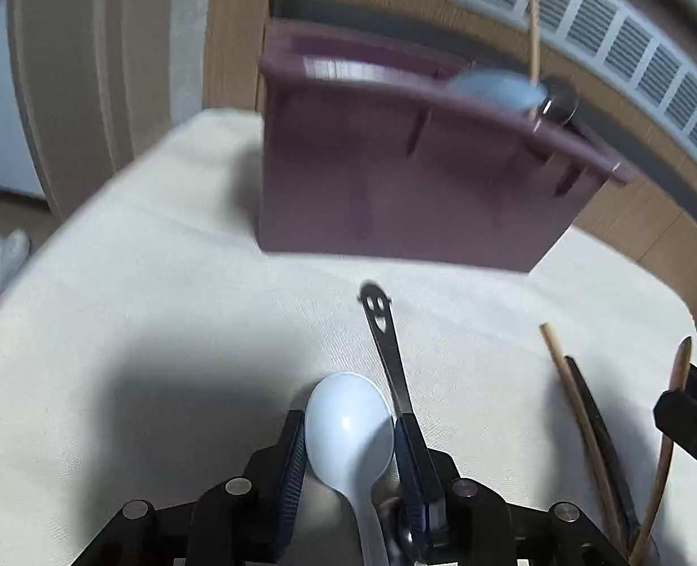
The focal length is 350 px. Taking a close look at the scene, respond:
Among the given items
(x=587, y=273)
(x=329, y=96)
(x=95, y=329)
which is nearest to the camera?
(x=329, y=96)

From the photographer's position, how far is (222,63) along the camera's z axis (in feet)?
0.862

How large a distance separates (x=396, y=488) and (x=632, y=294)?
0.289 m

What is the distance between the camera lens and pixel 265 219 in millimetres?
151

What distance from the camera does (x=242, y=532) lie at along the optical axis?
0.196ft

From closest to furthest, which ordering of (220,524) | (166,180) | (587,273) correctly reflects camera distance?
(220,524), (166,180), (587,273)

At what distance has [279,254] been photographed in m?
0.172

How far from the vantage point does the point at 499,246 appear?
0.182 meters

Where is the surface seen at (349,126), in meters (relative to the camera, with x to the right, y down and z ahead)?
(0.000, -0.056, 0.115)

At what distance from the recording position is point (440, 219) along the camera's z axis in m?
0.161

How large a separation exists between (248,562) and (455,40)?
1.106ft

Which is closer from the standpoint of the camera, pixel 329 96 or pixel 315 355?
pixel 329 96

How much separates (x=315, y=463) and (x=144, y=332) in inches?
3.58

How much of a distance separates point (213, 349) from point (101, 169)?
21.0 centimetres

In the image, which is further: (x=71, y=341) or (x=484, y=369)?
(x=484, y=369)

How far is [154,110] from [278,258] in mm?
176

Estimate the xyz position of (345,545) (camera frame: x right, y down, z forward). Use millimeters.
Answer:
(-1, 91, 96)

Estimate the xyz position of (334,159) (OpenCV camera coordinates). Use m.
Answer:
(-0.005, -0.048, 0.127)

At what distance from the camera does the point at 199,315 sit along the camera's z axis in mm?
143

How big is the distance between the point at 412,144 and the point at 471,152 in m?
0.025

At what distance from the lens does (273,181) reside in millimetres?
134

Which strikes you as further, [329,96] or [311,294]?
[311,294]

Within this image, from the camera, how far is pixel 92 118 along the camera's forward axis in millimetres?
184
